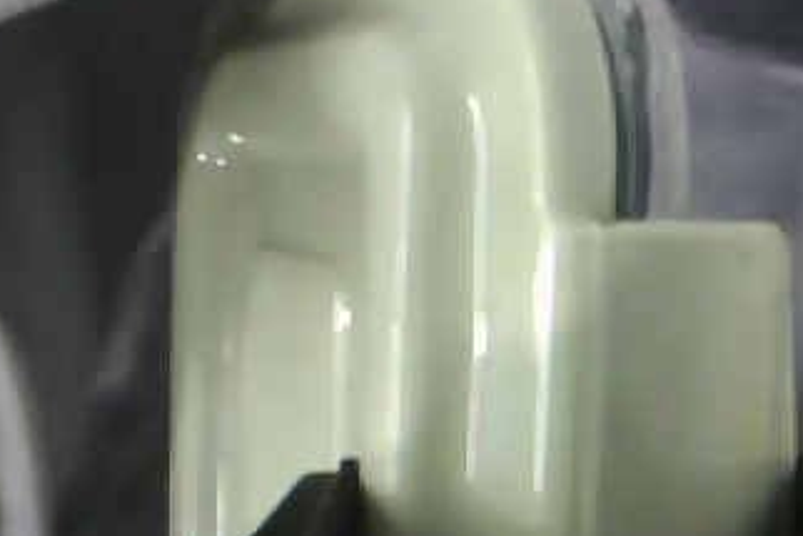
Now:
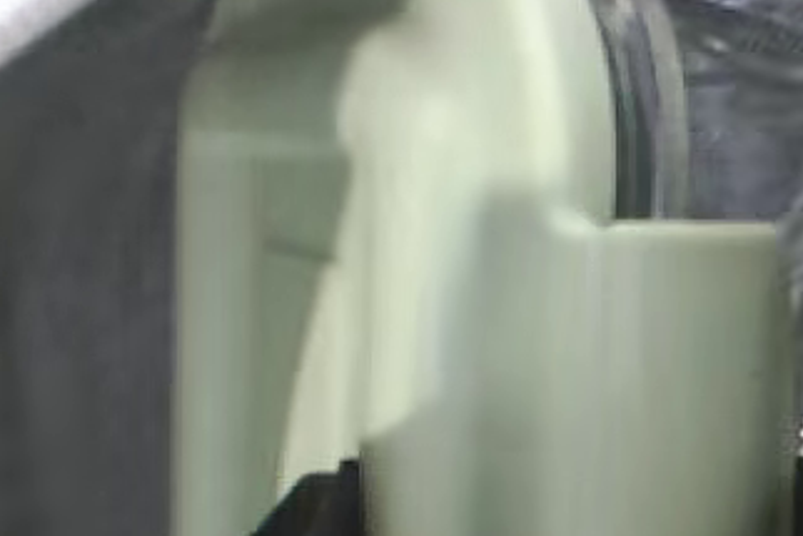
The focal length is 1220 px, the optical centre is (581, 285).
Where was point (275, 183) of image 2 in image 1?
moved
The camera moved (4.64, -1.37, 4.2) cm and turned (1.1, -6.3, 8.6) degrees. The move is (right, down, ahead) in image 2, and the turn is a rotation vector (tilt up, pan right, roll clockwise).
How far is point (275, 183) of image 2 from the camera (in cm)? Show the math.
Match in image 1: it moved, so can't triangulate
Depth ≈ 12.4 cm
